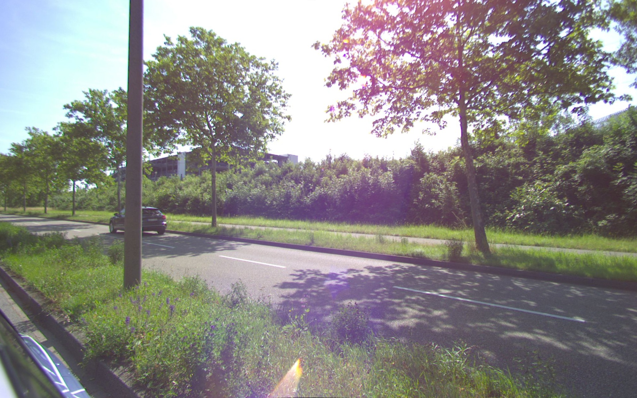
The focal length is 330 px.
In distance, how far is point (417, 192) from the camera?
24.2 metres

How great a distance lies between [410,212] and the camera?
2337cm

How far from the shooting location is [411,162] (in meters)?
26.3

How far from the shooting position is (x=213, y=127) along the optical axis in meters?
17.8

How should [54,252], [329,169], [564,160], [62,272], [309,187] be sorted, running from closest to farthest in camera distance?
[62,272]
[54,252]
[564,160]
[309,187]
[329,169]

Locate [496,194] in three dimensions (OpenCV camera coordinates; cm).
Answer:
(1164, -20, 2112)

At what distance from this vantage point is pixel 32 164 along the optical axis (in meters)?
47.7

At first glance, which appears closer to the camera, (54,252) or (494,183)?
(54,252)

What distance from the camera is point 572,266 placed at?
7.55 meters

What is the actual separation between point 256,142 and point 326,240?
10.4 m

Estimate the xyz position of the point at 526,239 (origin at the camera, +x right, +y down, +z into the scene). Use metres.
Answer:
(9.14, 1.74, 14.19)

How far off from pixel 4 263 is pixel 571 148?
90.7 feet

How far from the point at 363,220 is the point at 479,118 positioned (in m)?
12.8

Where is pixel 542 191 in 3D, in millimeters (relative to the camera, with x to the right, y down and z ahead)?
(12132, -343, 17531)

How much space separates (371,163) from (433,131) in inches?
603

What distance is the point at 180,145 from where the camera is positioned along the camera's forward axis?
22.2m

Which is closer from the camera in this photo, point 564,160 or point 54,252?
point 54,252

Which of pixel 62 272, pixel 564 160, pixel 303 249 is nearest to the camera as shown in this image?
pixel 62 272

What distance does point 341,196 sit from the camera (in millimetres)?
25956

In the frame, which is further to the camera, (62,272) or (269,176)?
(269,176)

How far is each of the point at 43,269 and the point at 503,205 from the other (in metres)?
21.9

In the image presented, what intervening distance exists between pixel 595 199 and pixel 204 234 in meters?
20.4

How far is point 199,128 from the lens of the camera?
19.3 m
